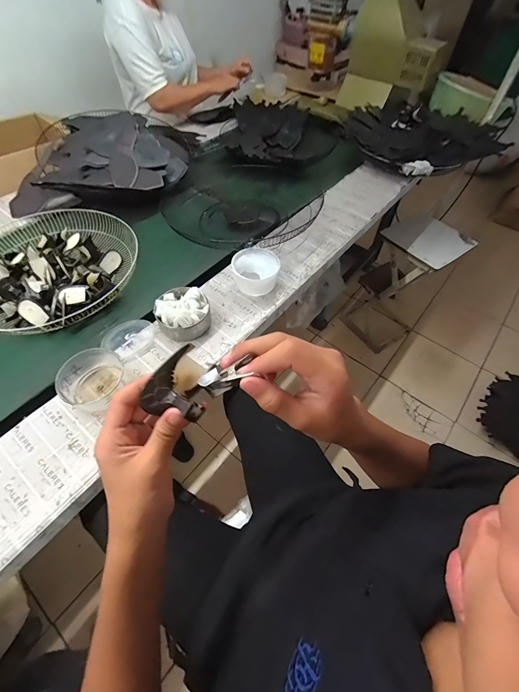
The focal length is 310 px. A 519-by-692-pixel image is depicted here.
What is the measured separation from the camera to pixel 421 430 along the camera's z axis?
60.10 inches

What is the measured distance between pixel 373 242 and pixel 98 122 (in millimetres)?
1621

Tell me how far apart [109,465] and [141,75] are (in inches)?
61.14

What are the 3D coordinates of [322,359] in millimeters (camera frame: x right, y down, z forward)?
(49, 11, 240)

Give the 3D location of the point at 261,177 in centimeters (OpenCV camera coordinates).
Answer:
(0.8, -65.5, 119.4)

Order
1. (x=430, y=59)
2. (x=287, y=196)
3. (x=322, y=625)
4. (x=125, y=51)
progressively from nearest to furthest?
(x=322, y=625)
(x=287, y=196)
(x=125, y=51)
(x=430, y=59)

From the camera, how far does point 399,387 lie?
5.414 ft

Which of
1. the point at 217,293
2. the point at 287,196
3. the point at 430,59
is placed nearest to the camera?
the point at 217,293

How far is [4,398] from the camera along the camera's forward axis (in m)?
0.660

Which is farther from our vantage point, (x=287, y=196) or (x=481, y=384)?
(x=481, y=384)

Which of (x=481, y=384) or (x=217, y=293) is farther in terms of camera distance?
(x=481, y=384)

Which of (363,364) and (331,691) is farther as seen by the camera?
(363,364)

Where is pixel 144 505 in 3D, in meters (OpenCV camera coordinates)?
(-0.096, 0.133, 0.257)

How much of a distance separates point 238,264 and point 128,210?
487 millimetres

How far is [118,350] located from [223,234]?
0.476 metres

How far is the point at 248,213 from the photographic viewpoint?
3.158 feet

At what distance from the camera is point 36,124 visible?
128.5 cm

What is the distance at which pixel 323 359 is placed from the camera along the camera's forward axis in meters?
0.241

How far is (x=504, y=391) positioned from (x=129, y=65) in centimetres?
222.5

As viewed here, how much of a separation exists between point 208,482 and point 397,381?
1.106m

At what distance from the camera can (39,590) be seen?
107.0cm

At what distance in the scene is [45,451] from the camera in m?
0.554

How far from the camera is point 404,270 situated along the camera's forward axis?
146.9 centimetres
